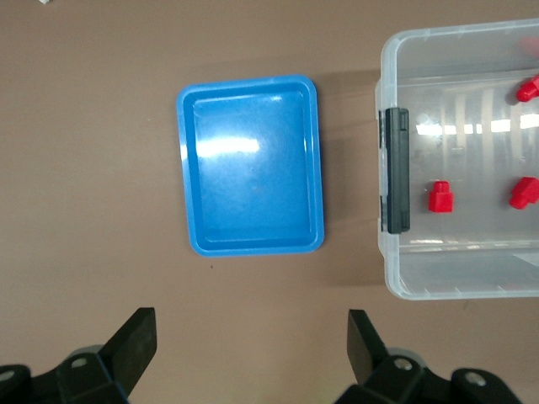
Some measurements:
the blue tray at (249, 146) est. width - 26 cm
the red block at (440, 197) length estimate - 6 cm
